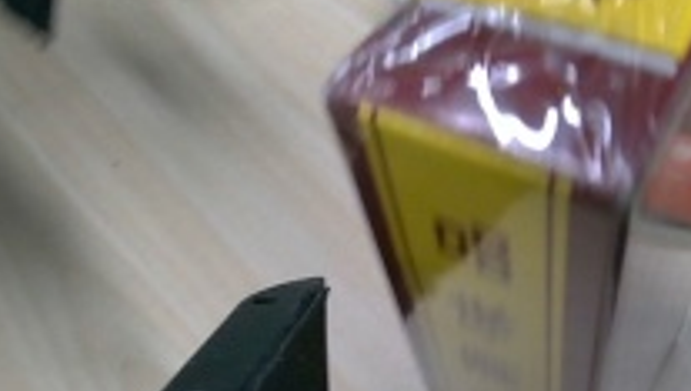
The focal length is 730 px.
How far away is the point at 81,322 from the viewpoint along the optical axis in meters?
0.20

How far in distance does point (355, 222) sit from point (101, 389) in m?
0.08

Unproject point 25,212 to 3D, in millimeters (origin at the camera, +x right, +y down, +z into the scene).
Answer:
(-93, 6, 233)

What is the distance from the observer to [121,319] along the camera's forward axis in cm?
19.9

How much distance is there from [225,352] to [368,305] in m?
0.10

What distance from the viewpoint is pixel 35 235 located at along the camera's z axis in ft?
0.74

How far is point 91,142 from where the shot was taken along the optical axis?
0.24m

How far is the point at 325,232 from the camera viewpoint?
20.1cm

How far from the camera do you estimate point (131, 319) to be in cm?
19.9

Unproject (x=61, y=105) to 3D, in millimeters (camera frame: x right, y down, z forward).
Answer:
(-90, -28, 259)

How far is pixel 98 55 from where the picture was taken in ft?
0.89

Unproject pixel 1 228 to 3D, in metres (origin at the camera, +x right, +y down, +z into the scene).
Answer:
(-0.098, 0.011, 0.230)

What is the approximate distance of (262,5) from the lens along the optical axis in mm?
269

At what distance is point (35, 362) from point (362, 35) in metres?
0.14

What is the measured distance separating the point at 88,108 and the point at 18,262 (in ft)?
0.19

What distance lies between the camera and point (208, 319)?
0.19 meters
